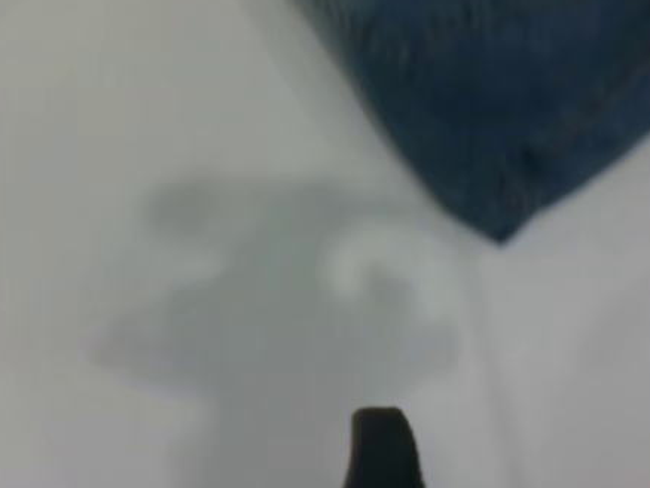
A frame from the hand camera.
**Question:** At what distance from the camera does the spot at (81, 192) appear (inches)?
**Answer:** around 16.5 in

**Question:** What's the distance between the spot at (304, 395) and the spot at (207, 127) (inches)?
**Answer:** around 5.2 in

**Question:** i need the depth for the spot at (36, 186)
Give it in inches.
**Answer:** around 16.4 in

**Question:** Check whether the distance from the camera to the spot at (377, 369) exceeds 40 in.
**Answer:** no

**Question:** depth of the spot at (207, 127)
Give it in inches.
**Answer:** around 16.8 in

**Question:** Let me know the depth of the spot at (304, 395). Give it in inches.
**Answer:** around 16.3 in

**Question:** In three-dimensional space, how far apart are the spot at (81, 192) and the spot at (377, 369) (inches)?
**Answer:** around 6.3 in

